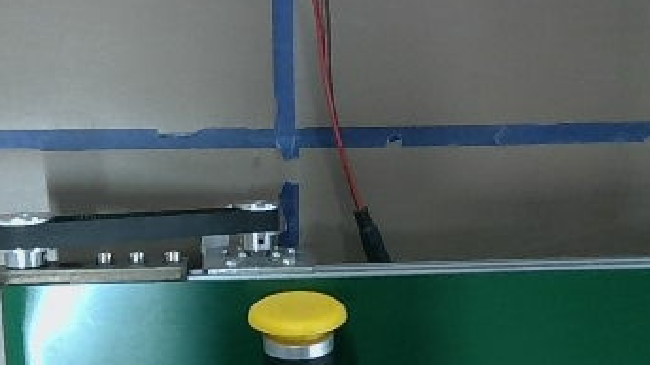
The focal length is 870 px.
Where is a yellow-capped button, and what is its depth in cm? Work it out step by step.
Location: (293, 316)
Endpoints: (248, 317), (344, 317)
Size in pixels = 344 - 248 = 96 px
Actual size ≈ 4.0 cm
Distance = focal length · actual size / size in pixels = 870 · 4.0 / 96 = 36.2 cm
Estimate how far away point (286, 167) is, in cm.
43.1
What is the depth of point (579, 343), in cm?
37.2
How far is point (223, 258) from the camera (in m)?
0.38
